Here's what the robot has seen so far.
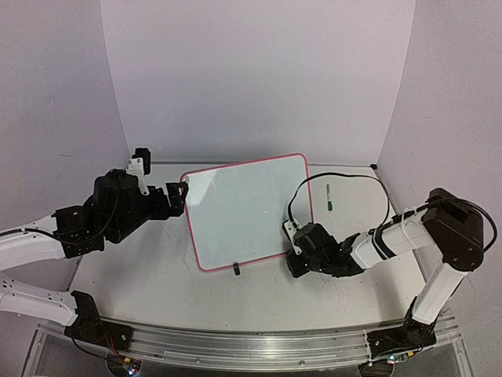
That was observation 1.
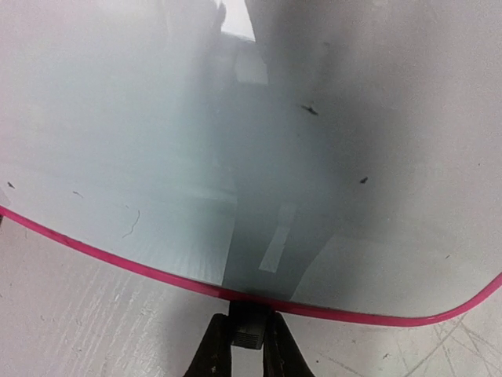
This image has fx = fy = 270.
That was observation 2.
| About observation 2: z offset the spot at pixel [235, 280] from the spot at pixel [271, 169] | 2 cm |
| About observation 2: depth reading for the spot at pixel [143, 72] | 7 cm |
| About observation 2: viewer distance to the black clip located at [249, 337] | 9 cm |
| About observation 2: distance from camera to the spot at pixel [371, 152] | 8 cm |
